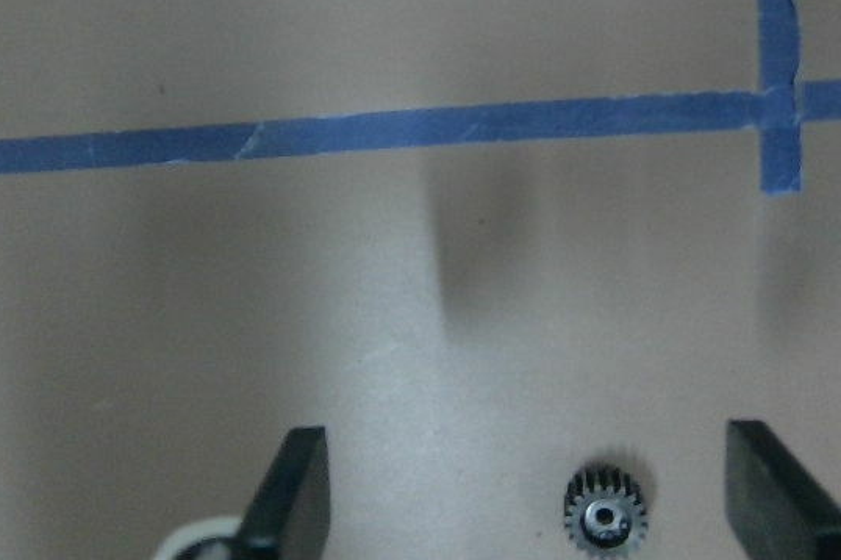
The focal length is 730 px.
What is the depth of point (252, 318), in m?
0.21
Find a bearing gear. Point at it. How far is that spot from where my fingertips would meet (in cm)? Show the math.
Where the fingertips would meet: pixel (522, 446), depth ≈ 16.0 cm
Bearing gear: pixel (607, 524), depth ≈ 19.6 cm
Forward = object depth − fingertip depth = 19.6 − 16.0 = 3.6 cm
Right of the fingertips ≈ 2.6 cm
Down from the fingertips ≈ 3.4 cm
Distance = √(forward² + right² + down²) = √(3.6² + 2.6² + 3.4²) = 5.6 cm
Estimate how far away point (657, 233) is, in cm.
19.0
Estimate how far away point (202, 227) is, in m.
0.21
